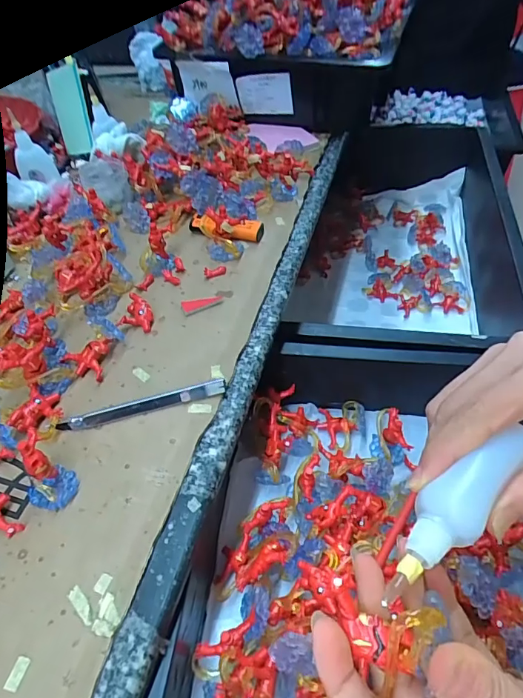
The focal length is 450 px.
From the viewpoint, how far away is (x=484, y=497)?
0.20 m

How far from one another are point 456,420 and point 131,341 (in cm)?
29.8

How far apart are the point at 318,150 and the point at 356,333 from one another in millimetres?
277

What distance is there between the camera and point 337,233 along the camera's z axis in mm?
878

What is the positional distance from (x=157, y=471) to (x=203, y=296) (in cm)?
18.3

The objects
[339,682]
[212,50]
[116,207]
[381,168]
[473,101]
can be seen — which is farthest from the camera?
[473,101]

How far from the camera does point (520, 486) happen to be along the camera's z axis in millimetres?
197

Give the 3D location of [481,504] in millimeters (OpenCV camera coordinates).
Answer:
(96, 68, 196)

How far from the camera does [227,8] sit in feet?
2.02

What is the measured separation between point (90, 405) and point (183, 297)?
138mm

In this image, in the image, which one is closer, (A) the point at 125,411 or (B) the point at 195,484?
(B) the point at 195,484

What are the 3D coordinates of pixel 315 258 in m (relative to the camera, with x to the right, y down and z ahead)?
(0.099, -0.166, 0.831)

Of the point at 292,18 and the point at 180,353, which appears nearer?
the point at 180,353

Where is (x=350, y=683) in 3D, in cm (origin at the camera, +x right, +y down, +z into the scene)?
(3.5, 13.0, 17.5)

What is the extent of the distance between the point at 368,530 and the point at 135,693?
0.729 ft

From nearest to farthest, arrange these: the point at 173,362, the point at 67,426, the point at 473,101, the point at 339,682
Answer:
the point at 339,682 < the point at 67,426 < the point at 173,362 < the point at 473,101

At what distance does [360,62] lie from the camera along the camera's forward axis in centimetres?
55.9

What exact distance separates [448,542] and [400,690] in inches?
2.46

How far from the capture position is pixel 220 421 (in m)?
0.36

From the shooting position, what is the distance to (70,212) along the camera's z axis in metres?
0.53

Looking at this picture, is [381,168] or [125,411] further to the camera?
[381,168]

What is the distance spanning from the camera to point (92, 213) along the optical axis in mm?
522

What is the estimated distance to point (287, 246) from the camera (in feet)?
1.62
